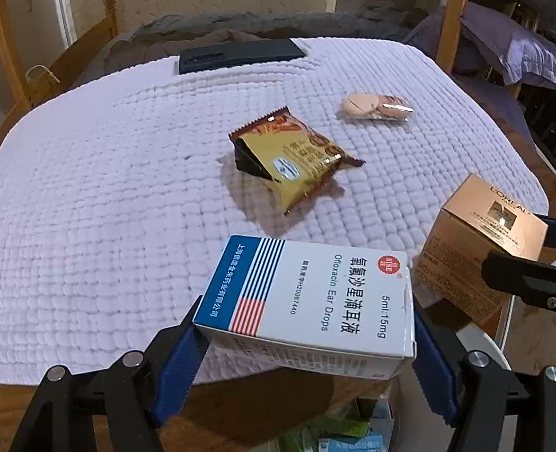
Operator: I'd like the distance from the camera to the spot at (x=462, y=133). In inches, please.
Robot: 10.7 inches
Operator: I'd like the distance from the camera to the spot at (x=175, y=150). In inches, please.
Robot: 9.0 inches
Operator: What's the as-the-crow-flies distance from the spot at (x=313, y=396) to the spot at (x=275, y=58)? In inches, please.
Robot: 13.7 inches
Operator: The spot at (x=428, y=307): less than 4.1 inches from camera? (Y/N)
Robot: N
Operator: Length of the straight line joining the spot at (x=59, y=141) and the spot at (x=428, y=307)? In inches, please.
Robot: 14.6 inches
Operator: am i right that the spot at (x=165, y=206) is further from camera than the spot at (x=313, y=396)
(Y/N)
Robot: Y
